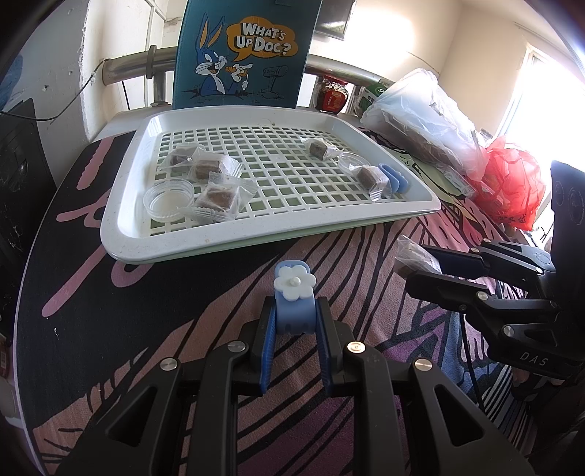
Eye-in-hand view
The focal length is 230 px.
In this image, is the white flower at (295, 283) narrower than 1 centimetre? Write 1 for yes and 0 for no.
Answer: 0
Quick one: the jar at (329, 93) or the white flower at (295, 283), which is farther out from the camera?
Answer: the jar
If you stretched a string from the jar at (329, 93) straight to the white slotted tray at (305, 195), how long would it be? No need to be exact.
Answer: 43 centimetres
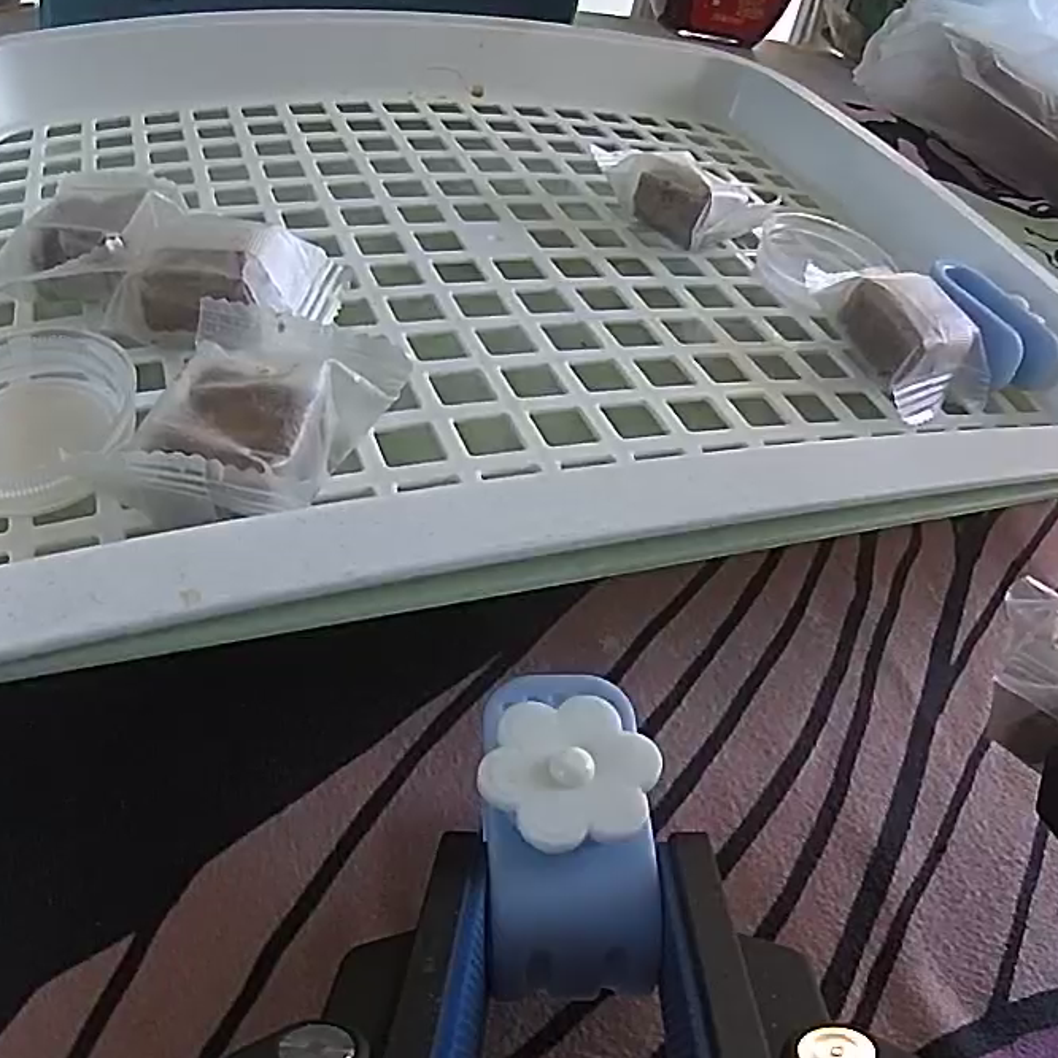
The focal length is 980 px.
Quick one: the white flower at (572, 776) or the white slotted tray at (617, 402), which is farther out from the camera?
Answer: the white slotted tray
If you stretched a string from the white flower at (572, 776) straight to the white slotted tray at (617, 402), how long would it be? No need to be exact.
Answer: 11 centimetres
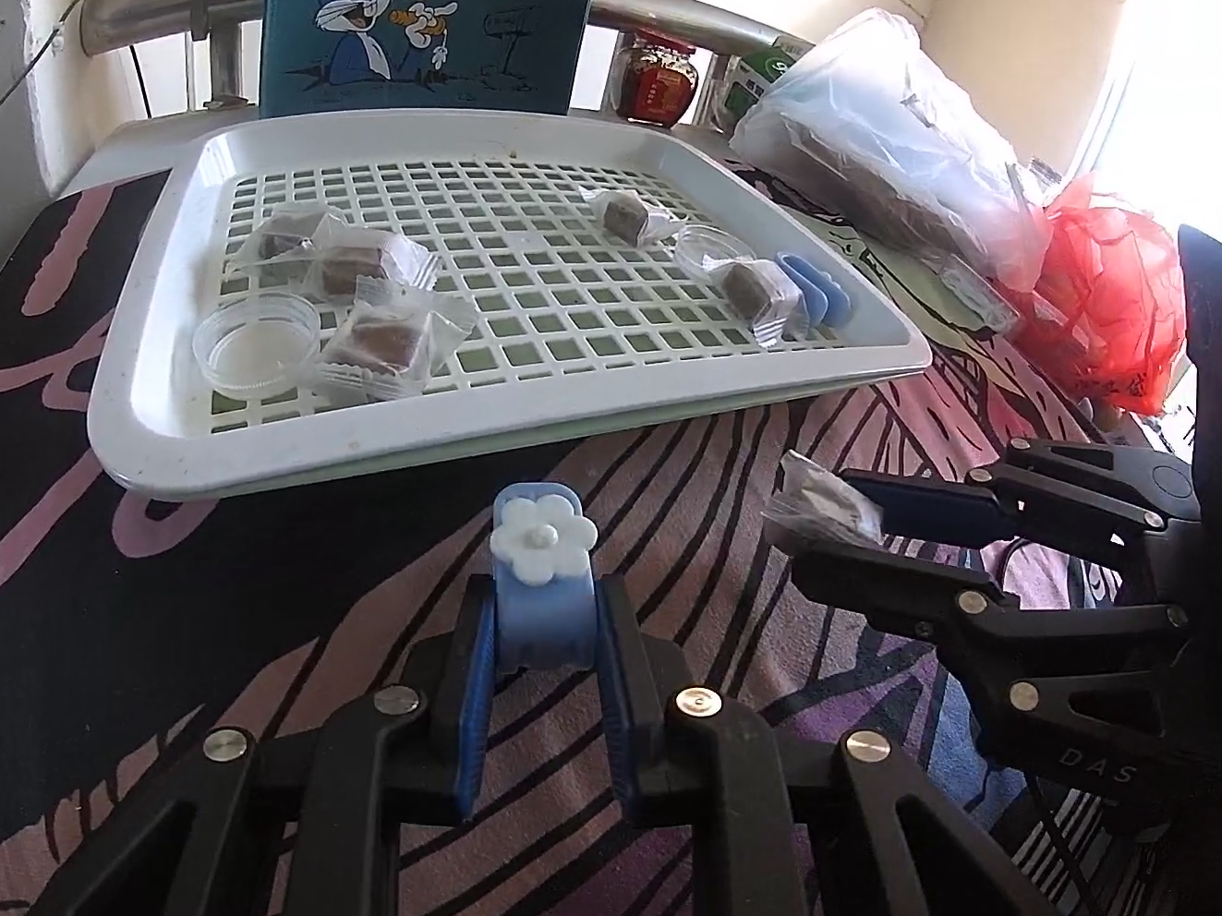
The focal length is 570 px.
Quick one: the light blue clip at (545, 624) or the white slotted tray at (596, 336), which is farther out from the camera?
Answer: the white slotted tray
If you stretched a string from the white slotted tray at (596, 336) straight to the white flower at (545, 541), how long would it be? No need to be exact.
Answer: 11 centimetres
